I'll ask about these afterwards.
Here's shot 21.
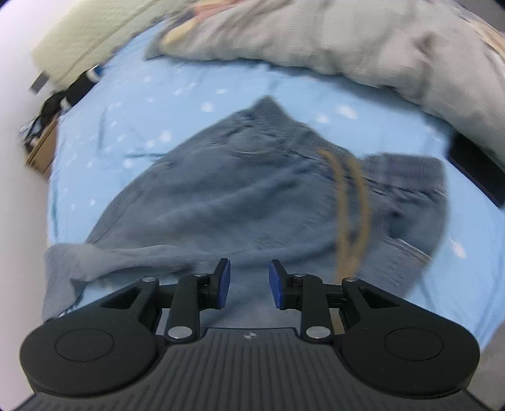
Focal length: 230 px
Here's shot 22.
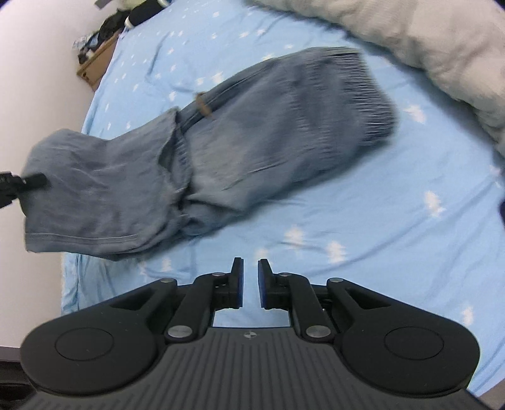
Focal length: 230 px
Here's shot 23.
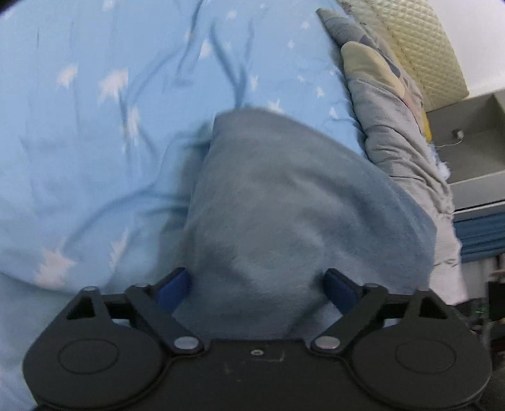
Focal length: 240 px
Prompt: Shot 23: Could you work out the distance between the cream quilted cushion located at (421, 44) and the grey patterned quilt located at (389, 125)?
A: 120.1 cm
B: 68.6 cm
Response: A: 120.1 cm

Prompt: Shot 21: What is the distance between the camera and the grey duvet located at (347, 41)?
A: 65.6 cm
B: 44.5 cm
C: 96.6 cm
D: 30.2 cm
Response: D: 30.2 cm

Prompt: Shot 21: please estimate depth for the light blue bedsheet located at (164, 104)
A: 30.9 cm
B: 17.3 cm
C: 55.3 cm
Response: C: 55.3 cm

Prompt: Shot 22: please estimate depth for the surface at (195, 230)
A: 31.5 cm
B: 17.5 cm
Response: A: 31.5 cm

